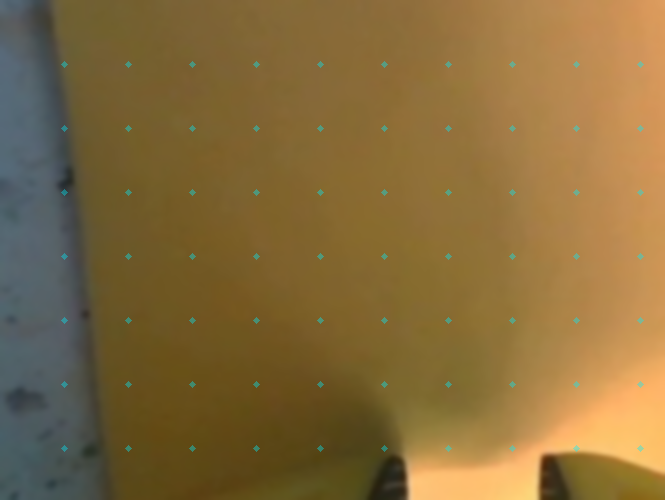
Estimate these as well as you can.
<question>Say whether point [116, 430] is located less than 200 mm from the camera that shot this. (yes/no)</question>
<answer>Yes.</answer>
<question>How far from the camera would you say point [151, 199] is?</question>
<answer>About 69 mm.</answer>
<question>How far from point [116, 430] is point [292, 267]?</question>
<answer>About 18 mm.</answer>
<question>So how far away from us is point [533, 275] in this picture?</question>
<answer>About 91 mm.</answer>
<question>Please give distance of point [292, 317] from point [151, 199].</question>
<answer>About 17 mm.</answer>
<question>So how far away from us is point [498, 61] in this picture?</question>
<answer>About 76 mm.</answer>
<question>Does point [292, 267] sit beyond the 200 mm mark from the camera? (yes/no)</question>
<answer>No.</answer>
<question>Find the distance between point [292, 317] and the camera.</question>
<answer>About 80 mm.</answer>
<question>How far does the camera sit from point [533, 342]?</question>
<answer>About 95 mm.</answer>
